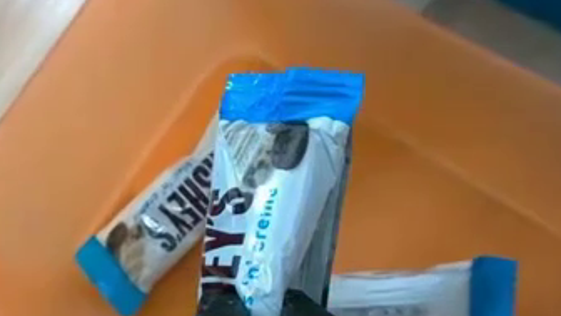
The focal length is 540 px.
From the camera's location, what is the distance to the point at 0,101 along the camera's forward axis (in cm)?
23.3

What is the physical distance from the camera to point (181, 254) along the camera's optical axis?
0.183 metres

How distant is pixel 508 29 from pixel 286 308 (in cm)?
15.0

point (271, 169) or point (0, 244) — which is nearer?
point (271, 169)

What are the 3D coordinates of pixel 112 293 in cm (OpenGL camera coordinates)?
(-6.1, -4.9, -18.8)

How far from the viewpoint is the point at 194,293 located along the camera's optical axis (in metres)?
0.193

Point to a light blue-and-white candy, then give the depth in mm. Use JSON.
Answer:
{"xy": [276, 181], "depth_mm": 103}

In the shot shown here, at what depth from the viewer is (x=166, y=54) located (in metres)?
0.195

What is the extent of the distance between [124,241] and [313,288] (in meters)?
0.108

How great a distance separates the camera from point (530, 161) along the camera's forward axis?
7.39 inches

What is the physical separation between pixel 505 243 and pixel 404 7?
3.59 inches

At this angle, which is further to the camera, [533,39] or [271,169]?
[533,39]

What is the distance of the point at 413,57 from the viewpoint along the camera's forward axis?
0.205 meters

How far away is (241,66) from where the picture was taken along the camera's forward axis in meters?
0.214

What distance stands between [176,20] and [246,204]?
103mm

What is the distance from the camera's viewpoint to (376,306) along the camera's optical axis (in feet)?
0.523

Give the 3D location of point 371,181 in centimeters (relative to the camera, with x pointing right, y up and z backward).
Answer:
(3.1, -0.9, -19.5)
